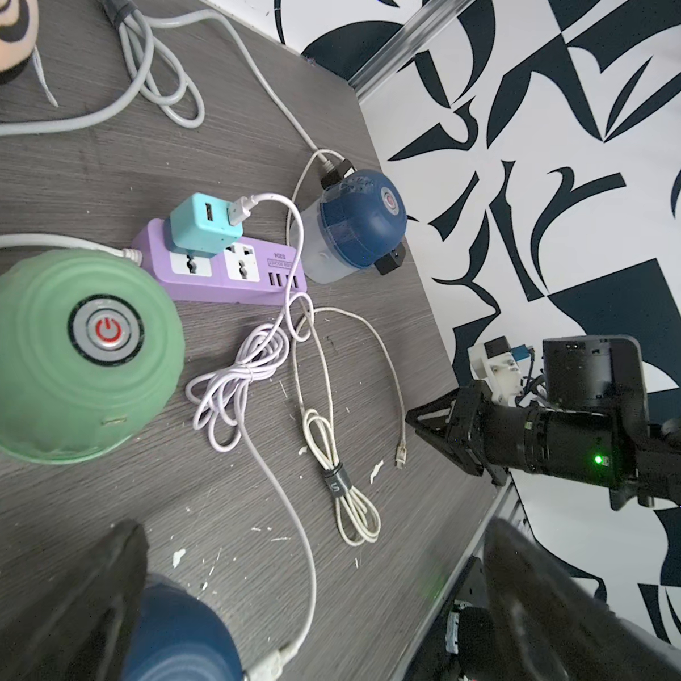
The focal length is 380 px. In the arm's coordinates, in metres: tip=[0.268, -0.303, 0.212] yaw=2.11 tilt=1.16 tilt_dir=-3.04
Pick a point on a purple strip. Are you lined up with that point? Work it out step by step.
Purple strip: pixel (217, 288)
Spot straight below the gripper: (69, 549)
Gap right in the image: about 0.053 m
Gap up in the image: about 0.176 m
Image right, in the arm's axes = (cos(yaw), sin(yaw)) = (cos(2.11), sin(2.11)) = (-0.513, 0.858)
Image up, in the arm's axes = (-sin(yaw), cos(yaw)) = (-0.858, -0.513)
Move = gap right * image right + gap up * image up = 0.053 * (-0.513, 0.858) + 0.176 * (-0.858, -0.513) = (-0.178, -0.045) m
Target = tip + move = (0.268, -0.303) + (-0.178, -0.045) = (0.090, -0.348) m
Distance to move = sqrt((-0.178)^2 + (-0.045)^2) = 0.184 m
Lined up (within 0.02 m)? 0.184 >= 0.02, so no
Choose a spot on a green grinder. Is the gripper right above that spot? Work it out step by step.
Green grinder: pixel (66, 354)
Spot straight below the gripper: (69, 549)
Gap right in the image: about -0.049 m
Gap up in the image: about 0.058 m
Image right, in the arm's axes = (cos(yaw), sin(yaw)) = (cos(2.11), sin(2.11)) = (-0.513, 0.858)
Image up, in the arm's axes = (-sin(yaw), cos(yaw)) = (-0.858, -0.513)
Move = gap right * image right + gap up * image up = -0.049 * (-0.513, 0.858) + 0.058 * (-0.858, -0.513) = (-0.025, -0.072) m
Target = tip + move = (0.268, -0.303) + (-0.025, -0.072) = (0.243, -0.375) m
Distance to move = sqrt((-0.025)^2 + (-0.072)^2) = 0.076 m
Lined up (within 0.02 m)? 0.076 >= 0.02, so no
